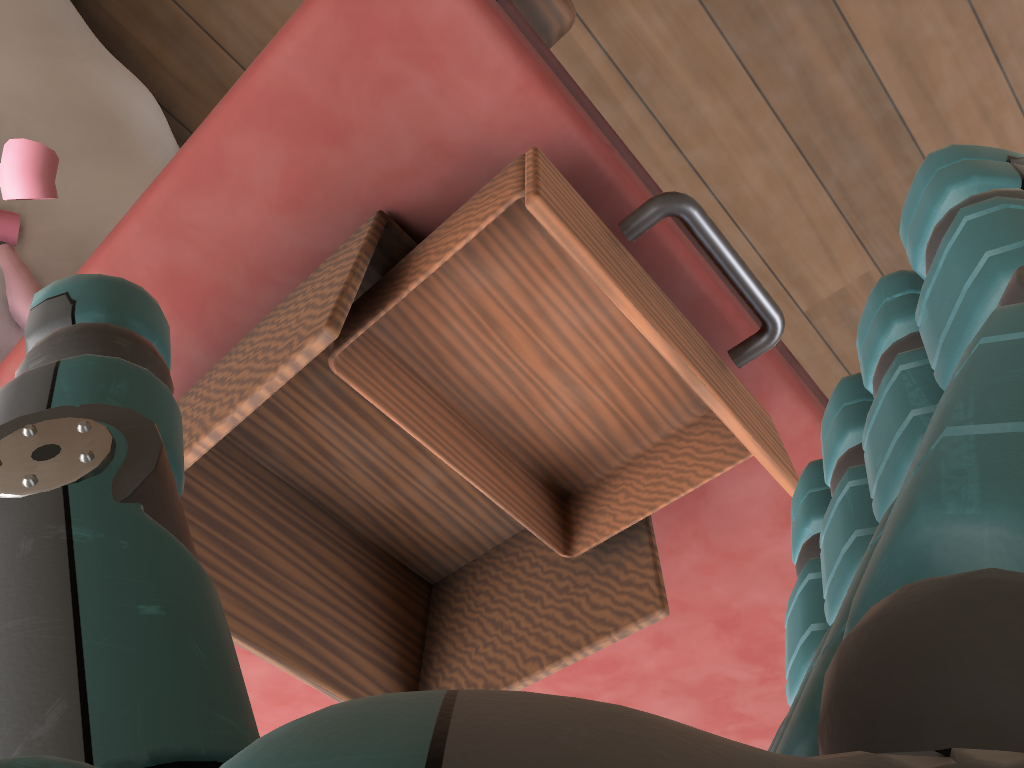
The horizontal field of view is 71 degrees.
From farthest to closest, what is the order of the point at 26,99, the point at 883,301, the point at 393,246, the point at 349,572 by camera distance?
the point at 26,99
the point at 349,572
the point at 393,246
the point at 883,301

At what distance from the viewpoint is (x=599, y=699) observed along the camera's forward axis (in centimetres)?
71.1

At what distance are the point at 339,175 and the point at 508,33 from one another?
123 mm

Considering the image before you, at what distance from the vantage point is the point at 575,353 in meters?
0.45

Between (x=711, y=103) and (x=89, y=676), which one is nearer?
(x=89, y=676)

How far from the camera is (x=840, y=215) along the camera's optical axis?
3.903 feet

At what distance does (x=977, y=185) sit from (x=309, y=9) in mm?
341

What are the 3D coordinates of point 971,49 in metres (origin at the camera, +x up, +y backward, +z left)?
(0.487, -1.043, -0.669)

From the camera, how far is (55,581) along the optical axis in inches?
3.55

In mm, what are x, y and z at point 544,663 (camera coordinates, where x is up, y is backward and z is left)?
(-177, -453, -21)

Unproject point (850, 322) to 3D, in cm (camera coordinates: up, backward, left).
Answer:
(11.2, -130.5, -61.7)

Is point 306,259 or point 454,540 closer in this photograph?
point 306,259

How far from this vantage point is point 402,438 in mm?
515

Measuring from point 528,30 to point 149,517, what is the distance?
377 millimetres

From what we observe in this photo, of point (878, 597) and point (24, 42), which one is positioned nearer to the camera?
point (878, 597)

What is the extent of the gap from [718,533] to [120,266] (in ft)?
1.55

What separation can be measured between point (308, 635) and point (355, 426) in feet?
0.47

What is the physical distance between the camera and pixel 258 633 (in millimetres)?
449

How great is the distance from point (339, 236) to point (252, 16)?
793 mm

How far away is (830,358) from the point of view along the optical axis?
135.0cm

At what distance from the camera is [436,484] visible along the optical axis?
0.54 m

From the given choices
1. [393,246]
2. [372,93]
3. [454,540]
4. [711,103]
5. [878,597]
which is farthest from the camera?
[711,103]

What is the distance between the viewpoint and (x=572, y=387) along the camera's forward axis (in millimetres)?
462
